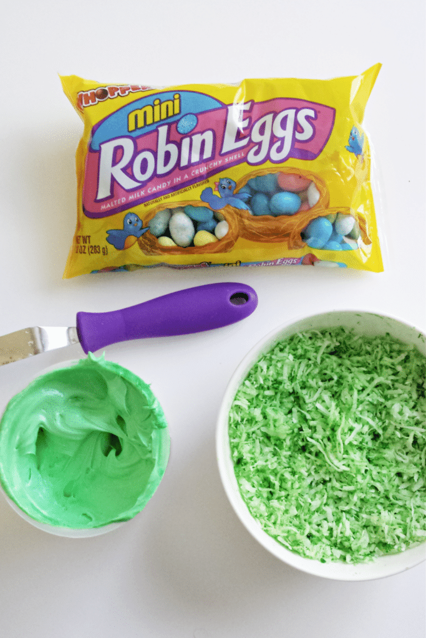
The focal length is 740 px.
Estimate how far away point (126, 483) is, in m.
0.46
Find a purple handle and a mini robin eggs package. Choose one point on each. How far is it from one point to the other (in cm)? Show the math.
Purple handle: pixel (168, 315), depth ~ 47.9 cm
Mini robin eggs package: pixel (224, 176), depth ~ 47.3 cm
Gap in the image plane ~ 9.7 cm
Depth gap = 47.9 - 47.3 = 0.6 cm
Straight-line distance = sqrt(gap in the image plane**2 + depth gap**2) = sqrt(9.7**2 + 0.6**2) = 9.7 cm
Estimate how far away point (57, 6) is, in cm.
51.9
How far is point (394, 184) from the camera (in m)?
0.51
